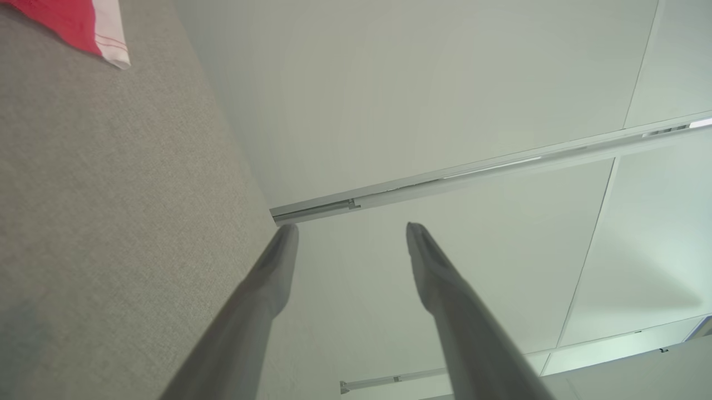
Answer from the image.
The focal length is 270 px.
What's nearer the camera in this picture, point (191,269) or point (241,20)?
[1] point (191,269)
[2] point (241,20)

[1] point (191,269)

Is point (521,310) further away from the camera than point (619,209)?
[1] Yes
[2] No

[1] Yes

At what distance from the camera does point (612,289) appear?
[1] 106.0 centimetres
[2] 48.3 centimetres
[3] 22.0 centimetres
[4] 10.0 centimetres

[1] 106.0 centimetres

